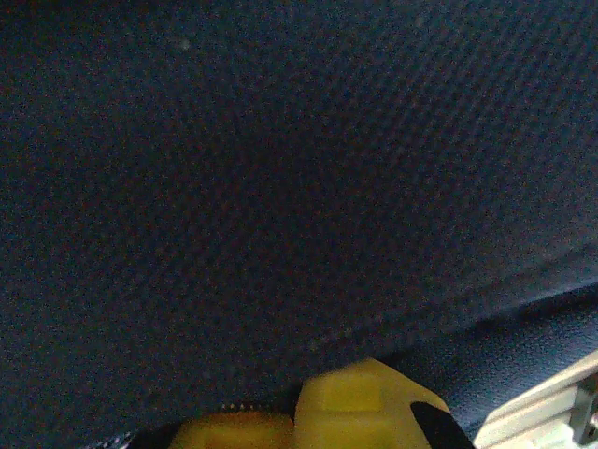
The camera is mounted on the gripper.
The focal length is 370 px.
Compared with the point at (157, 264), is the point at (480, 408) closer to the camera?
(A) No
(B) Yes
(A)
How much is the distance from the point at (480, 408) to the point at (440, 173)?
(A) 5 cm
(B) 7 cm
(B)
Where along the depth axis is the point at (363, 114), counting from the camera?
(A) 4 cm
(B) 1 cm
(C) 7 cm
(D) 2 cm
(C)
Say the depth of the point at (440, 173).
(A) 14 cm
(B) 7 cm
(C) 28 cm
(B)
Tell me the distance from the viewpoint to the point at (195, 219).
(A) 4 cm
(B) 14 cm
(C) 26 cm
(D) 7 cm
(D)
Give the depth of the point at (291, 132) relative to the camera.
(A) 19 cm
(B) 7 cm
(C) 12 cm
(D) 30 cm
(B)
